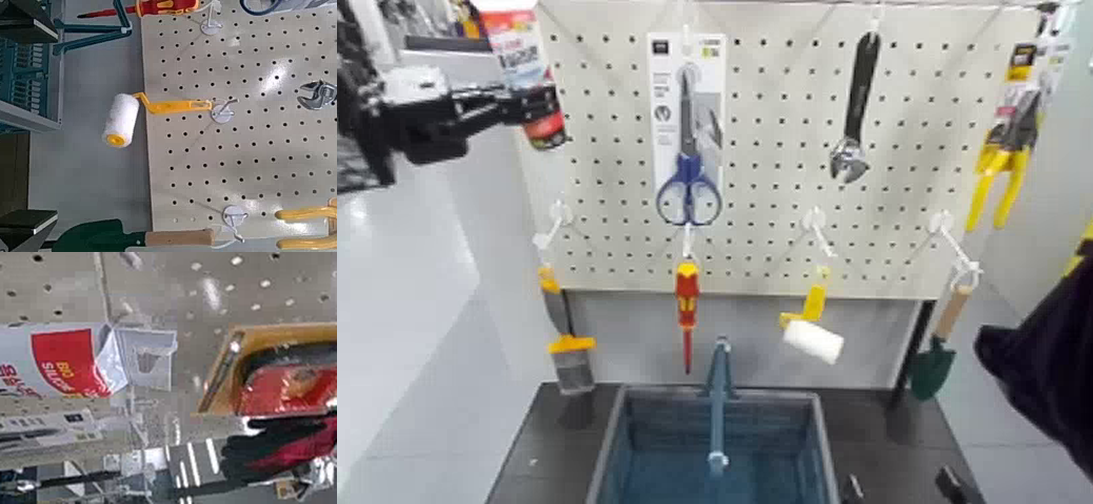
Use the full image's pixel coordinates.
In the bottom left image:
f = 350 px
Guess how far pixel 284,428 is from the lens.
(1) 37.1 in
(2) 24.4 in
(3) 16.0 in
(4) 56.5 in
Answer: 3
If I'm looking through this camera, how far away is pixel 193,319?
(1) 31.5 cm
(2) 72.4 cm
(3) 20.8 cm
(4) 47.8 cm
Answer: 1
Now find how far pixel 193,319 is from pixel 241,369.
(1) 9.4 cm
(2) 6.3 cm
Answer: 1
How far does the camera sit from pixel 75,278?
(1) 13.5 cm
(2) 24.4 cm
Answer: 2
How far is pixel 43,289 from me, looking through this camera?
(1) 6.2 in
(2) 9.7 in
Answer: 2
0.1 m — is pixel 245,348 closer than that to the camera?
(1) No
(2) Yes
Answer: 1
